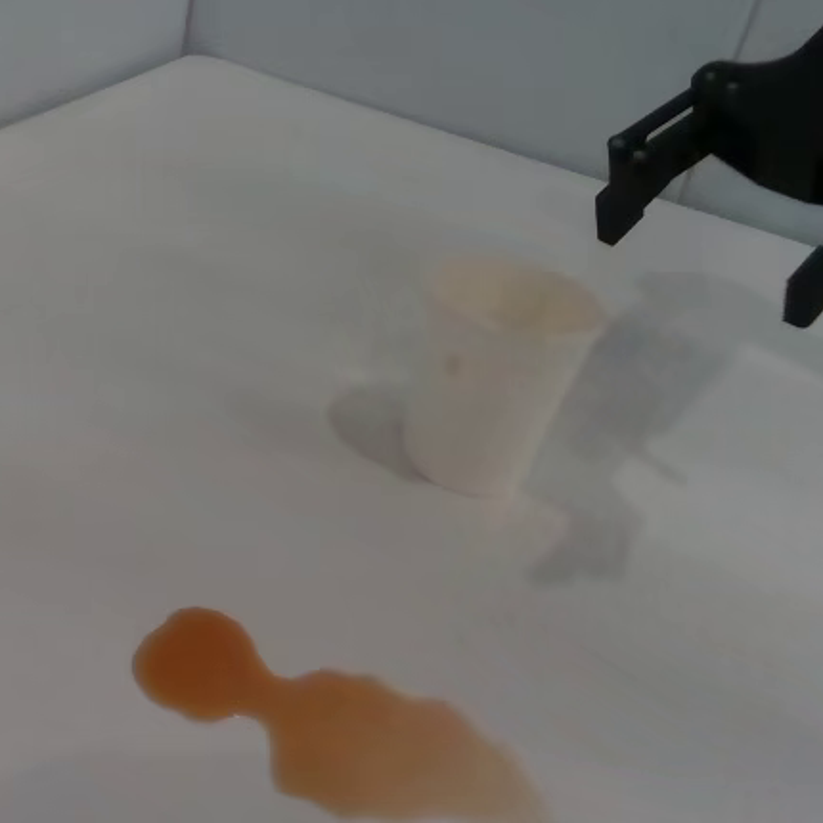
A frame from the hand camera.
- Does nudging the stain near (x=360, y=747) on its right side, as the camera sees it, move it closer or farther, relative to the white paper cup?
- Farther.
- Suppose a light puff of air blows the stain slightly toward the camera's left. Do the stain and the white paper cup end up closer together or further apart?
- Further apart.
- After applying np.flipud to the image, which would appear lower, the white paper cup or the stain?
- The white paper cup.
